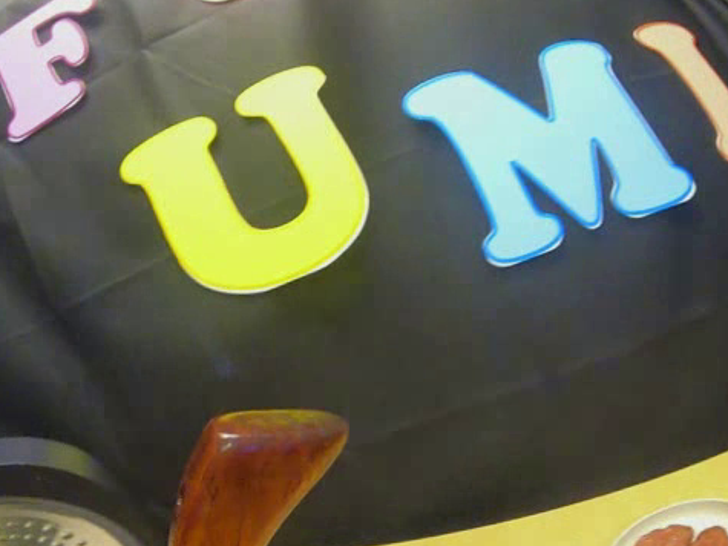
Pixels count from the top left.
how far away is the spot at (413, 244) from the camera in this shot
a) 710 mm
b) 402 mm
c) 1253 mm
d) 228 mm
a) 710 mm

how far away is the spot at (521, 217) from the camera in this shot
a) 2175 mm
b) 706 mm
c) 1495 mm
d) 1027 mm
b) 706 mm

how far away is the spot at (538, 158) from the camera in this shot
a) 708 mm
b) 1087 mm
a) 708 mm

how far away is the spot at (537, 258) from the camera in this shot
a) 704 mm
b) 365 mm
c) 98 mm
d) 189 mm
a) 704 mm

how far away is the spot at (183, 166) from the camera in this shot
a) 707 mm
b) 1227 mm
a) 707 mm

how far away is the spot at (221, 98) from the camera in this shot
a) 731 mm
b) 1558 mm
a) 731 mm

